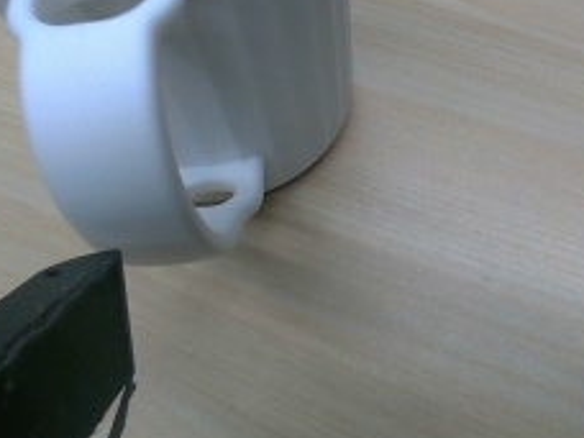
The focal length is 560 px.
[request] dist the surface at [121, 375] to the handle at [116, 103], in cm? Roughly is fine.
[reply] 4 centimeters
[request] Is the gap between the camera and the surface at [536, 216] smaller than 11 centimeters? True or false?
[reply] false
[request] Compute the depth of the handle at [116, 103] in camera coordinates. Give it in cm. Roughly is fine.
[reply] 8 centimeters
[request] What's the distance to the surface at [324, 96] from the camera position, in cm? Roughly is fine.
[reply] 16 centimeters
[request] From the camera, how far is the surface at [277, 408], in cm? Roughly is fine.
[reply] 15 centimeters
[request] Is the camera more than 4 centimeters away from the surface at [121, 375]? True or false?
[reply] true
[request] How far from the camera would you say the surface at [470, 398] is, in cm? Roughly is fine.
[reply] 14 centimeters
